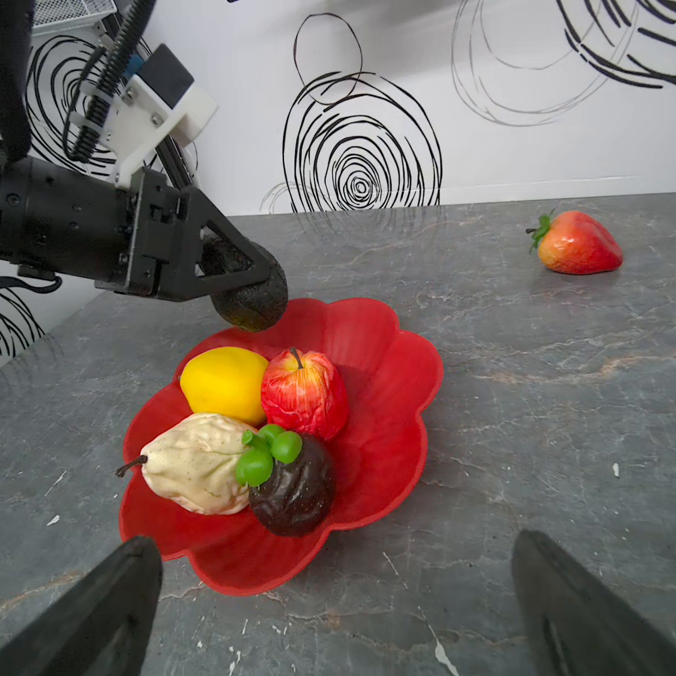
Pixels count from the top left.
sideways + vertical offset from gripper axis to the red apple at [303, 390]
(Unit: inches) left: 0.8 in; down: 2.6 in
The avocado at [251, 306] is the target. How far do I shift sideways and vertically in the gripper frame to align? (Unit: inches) left: 2.3 in; down: 0.9 in
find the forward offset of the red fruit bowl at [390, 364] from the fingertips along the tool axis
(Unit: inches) 8.5 in
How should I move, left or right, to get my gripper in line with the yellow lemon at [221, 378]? left
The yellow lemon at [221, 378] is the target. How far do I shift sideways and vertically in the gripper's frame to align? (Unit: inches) left: 3.6 in; down: 3.2 in
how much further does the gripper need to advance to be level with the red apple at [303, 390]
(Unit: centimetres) 16.3 cm
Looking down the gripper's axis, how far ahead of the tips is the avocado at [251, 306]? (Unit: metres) 0.202 m
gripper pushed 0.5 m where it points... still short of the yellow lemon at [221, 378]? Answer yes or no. no
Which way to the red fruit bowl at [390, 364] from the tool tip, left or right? right
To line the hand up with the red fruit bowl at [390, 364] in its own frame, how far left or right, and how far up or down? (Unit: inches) right: 2.0 in; down: 3.1 in
